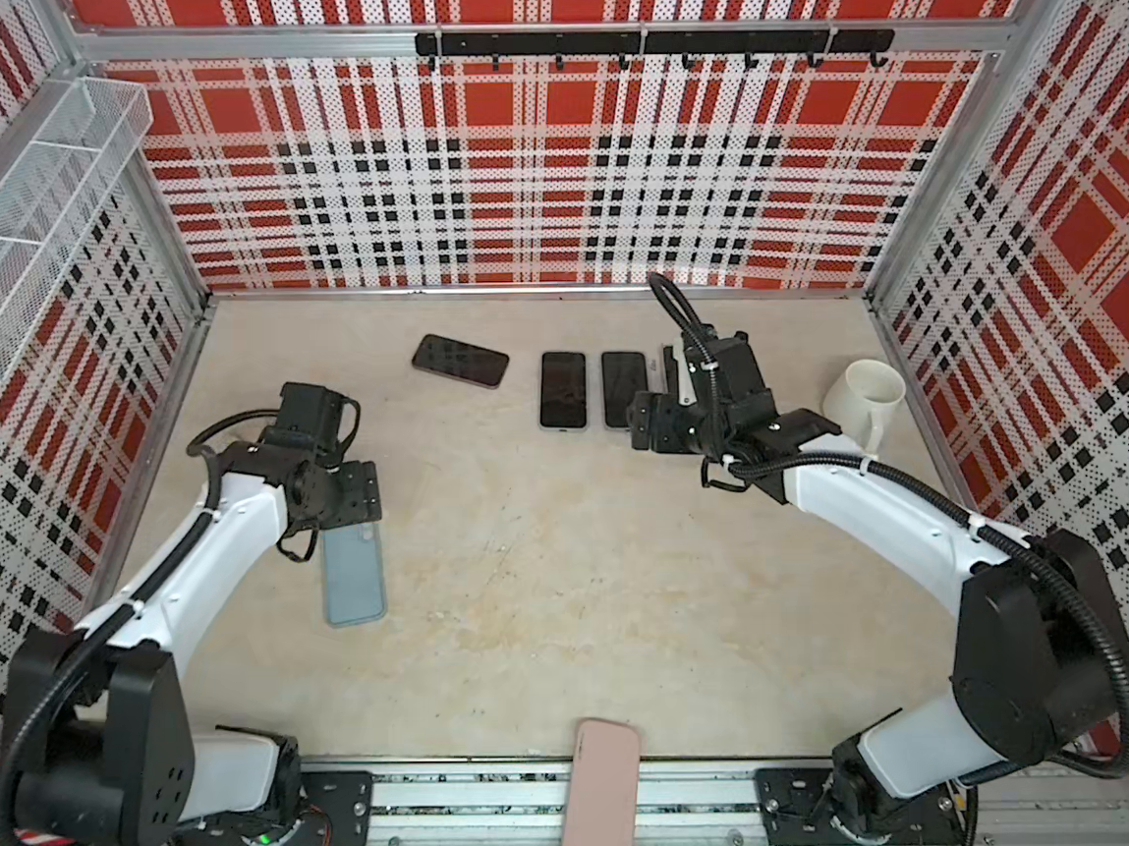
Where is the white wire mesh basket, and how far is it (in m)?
(1, 275), 0.728 m
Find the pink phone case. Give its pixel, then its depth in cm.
(604, 772), 75.9 cm
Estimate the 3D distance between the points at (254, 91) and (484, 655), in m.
0.800
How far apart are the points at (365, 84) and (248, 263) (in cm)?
41.4
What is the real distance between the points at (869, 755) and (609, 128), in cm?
82.0
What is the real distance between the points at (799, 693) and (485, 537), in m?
0.413
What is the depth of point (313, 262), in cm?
124.1
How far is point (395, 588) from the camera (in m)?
0.912
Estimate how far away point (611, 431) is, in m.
1.048
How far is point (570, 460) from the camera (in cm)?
103.1
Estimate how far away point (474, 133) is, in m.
1.047
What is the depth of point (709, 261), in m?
1.257
